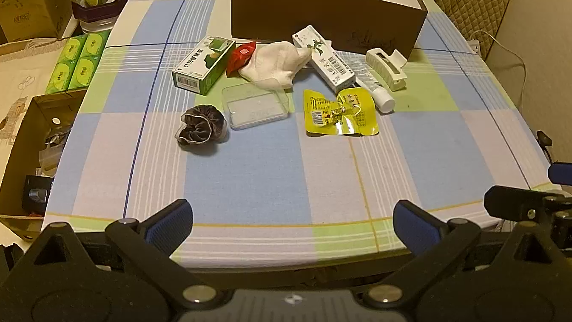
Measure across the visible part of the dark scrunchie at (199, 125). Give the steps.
Physical size ≈ 6.0 cm
Edge pixels: (181, 127), (226, 122)
Apparent size = sqrt((226 - 181)^2 + (127 - 122)^2) = 45 px
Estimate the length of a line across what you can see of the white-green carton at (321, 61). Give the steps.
Physical size ≈ 4.5 cm
Edge pixels: (314, 68), (335, 50)
Apparent size = sqrt((335 - 314)^2 + (68 - 50)^2) = 28 px
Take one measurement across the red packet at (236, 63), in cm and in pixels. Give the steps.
Physical size ≈ 6.3 cm
Edge pixels: (230, 76), (248, 42)
Apparent size = sqrt((248 - 230)^2 + (76 - 42)^2) = 38 px
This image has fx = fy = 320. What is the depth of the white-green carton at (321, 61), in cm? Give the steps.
Depth = focal length * physical size / apparent size = 320 * 4.5 / 28 = 51.4 cm
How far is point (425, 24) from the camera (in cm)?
68.7
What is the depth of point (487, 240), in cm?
8.0
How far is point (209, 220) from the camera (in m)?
0.336
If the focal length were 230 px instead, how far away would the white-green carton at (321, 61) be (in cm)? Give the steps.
Depth = focal length * physical size / apparent size = 230 * 4.5 / 28 = 37.0 cm
